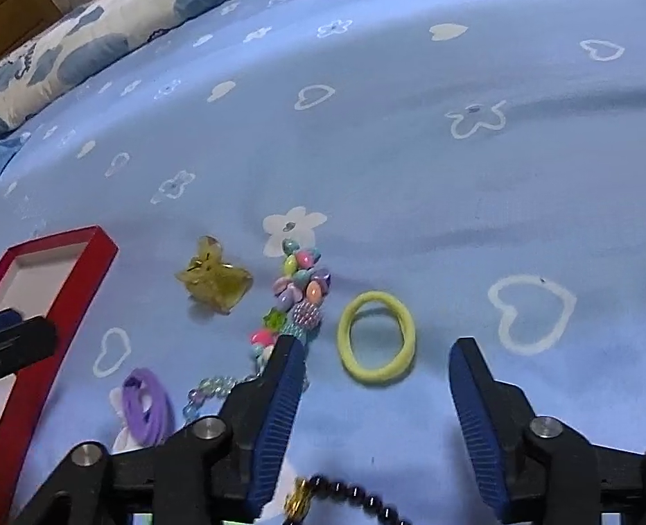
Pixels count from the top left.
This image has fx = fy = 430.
Prompt: camera to the surface at (294, 209) distance pls
[centimetres]
Response: 26.5 centimetres.

Prompt: camera to the surface at (29, 422) distance pls
[centimetres]
Response: 23.4 centimetres.

Prompt: camera to the surface at (489, 80) distance pls
[centimetres]
Response: 27.2 centimetres.

Prompt: camera to the surface at (457, 35) distance pls
[centimetres]
Response: 33.0 centimetres.

